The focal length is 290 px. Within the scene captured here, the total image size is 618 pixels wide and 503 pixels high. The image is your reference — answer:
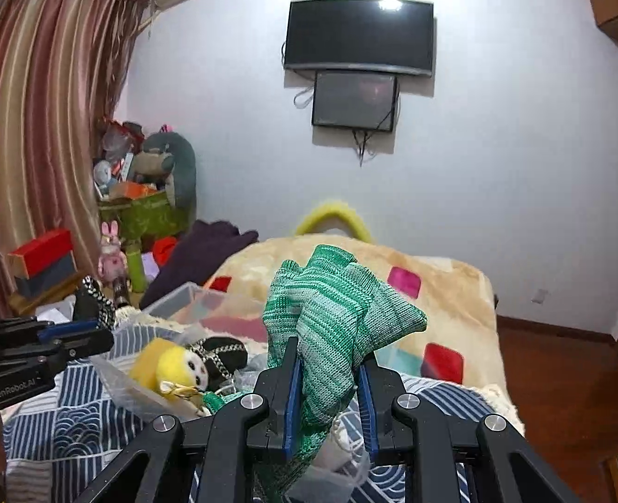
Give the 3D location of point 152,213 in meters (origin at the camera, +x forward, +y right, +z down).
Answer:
(1.455, -0.886, -0.231)

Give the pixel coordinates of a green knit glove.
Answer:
[334, 313]

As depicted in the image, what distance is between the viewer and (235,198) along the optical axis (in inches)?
65.69

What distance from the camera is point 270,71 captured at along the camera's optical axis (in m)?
1.342

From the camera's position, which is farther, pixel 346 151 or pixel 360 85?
pixel 346 151

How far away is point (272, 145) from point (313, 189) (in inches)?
13.06

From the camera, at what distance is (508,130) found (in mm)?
1082

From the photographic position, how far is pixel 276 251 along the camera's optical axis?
769 mm

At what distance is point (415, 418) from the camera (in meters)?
0.064

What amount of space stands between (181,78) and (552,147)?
7.148 ft

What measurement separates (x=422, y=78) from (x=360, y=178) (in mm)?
620

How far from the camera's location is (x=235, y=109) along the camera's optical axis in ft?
4.831

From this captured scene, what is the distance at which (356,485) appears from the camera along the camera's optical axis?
11.2cm

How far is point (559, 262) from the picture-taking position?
118.6 cm

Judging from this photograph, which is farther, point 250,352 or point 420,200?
point 420,200

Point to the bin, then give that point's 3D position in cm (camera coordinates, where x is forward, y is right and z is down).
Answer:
(125,383), at (17.9, -15.0, 10.1)

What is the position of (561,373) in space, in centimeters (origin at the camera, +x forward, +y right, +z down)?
(102.4, 140.4, 64.2)

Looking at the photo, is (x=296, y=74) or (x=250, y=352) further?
(x=296, y=74)

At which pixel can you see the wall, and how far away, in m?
(357,67), 1.159 m

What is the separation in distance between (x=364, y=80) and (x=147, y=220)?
132.7cm
